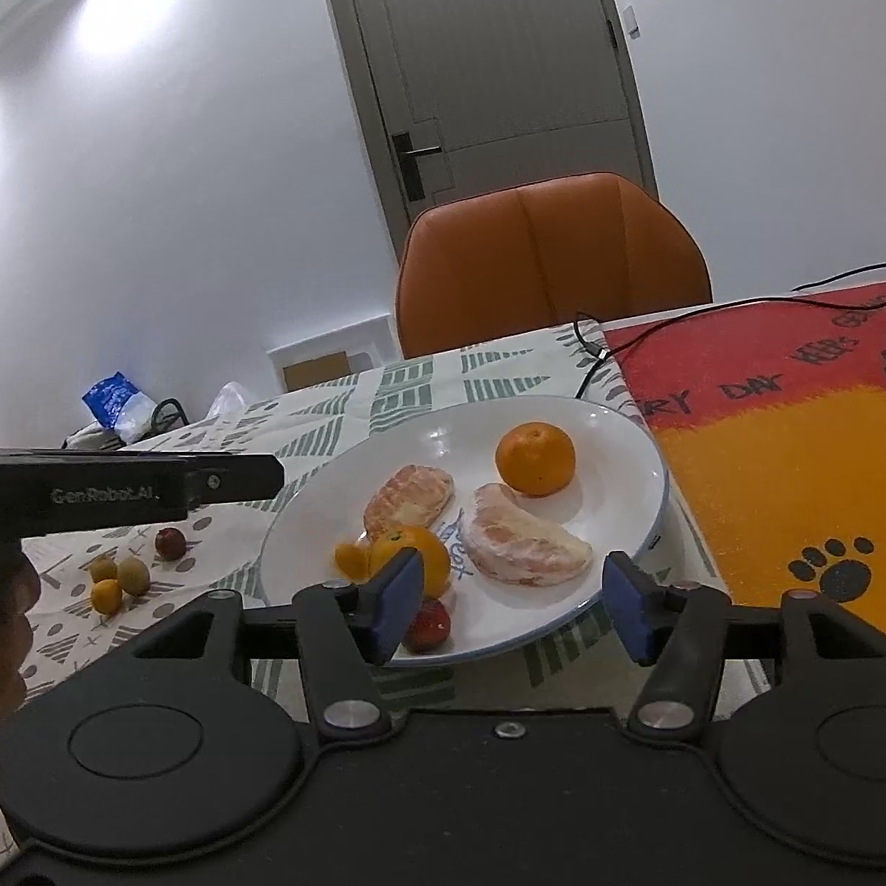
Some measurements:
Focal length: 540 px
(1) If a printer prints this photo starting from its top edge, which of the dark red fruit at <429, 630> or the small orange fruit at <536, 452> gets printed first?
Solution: the small orange fruit
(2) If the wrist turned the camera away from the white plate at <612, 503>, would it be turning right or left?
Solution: left
